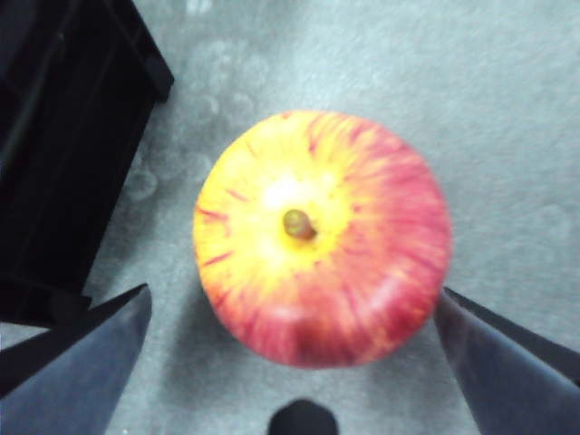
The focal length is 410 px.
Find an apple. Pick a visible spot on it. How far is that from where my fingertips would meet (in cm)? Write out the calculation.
Where the fingertips would meet: at (296, 294), depth ≈ 13.4 cm
Apple: at (323, 237), depth ≈ 9.9 cm
Forward = object depth - fingertip depth = 9.9 - 13.4 = -3.5 cm
Right of the fingertips ≈ 0.6 cm
Down from the fingertips ≈ -2.1 cm
Total distance = √(forward² + right² + down²) = √((-3.5)² + 0.6² + (-2.1)²) = 4.1 cm
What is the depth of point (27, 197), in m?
0.125
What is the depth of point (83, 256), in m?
0.159
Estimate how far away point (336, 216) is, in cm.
9.9
